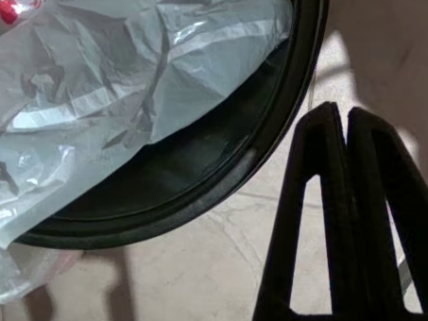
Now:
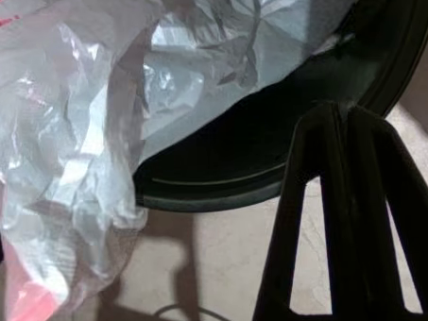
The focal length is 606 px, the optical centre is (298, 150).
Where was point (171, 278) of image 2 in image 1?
[105, 298]
